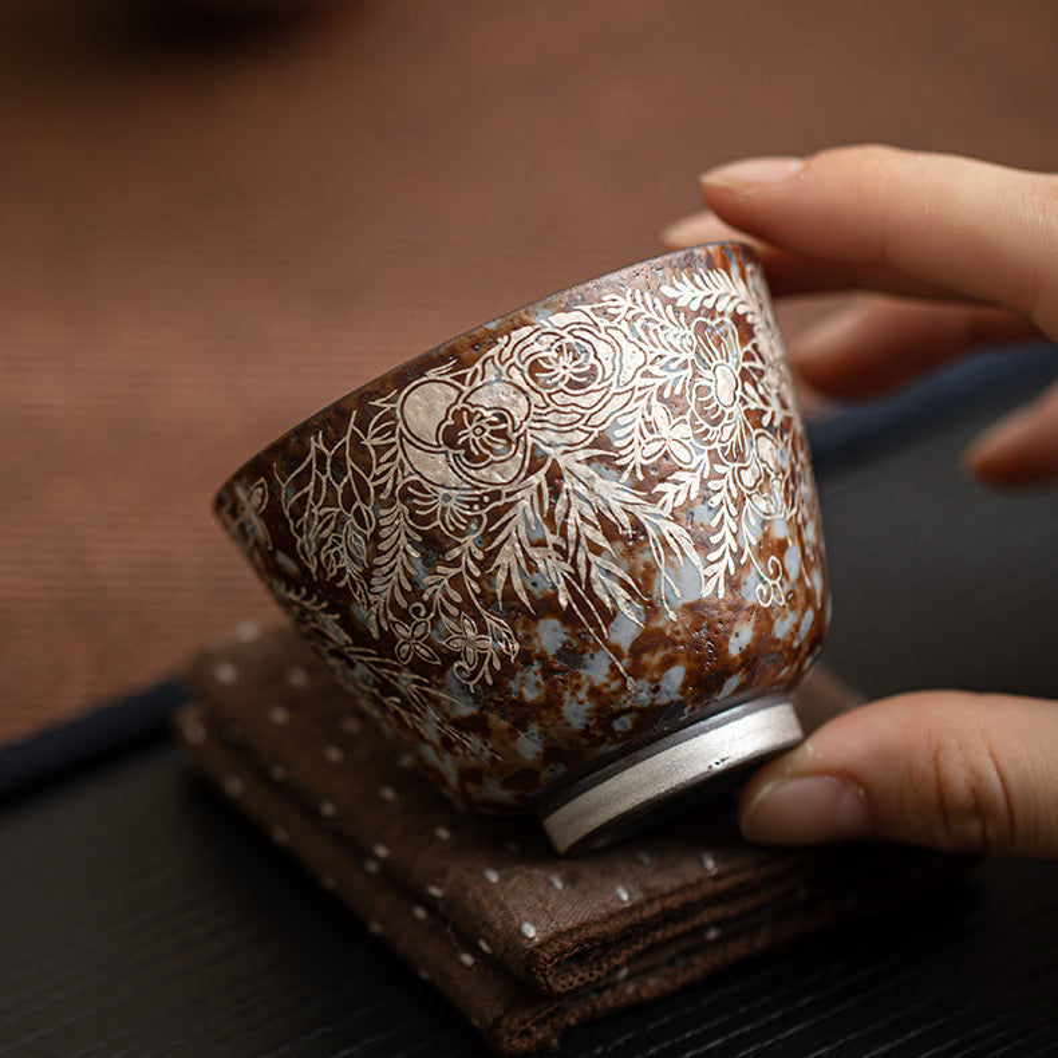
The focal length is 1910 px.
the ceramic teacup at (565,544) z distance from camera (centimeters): 22.0
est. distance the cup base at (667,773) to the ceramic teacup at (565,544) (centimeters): 3.2
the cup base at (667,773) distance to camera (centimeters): 23.0
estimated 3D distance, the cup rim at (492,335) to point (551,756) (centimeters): 5.1
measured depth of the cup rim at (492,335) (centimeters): 21.8
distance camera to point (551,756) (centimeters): 22.9
